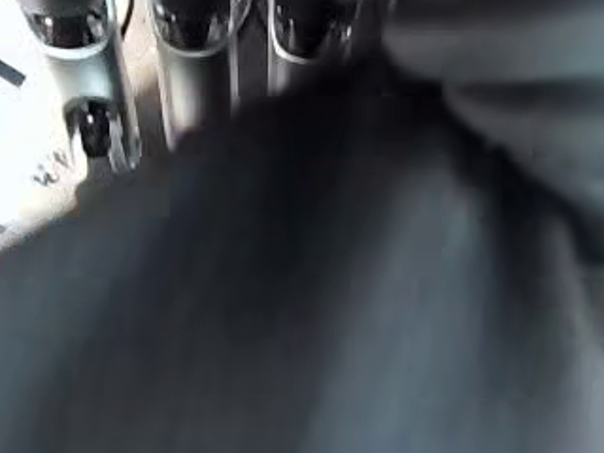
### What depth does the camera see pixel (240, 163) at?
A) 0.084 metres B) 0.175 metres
A) 0.084 metres

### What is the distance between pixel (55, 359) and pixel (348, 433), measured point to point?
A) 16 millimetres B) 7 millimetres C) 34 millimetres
C) 34 millimetres

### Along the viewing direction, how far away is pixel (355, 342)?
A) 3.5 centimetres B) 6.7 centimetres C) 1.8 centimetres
B) 6.7 centimetres

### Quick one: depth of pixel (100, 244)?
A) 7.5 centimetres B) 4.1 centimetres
A) 7.5 centimetres

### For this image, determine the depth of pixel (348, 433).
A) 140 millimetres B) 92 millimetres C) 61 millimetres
C) 61 millimetres

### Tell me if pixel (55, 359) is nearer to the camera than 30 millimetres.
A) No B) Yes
A) No

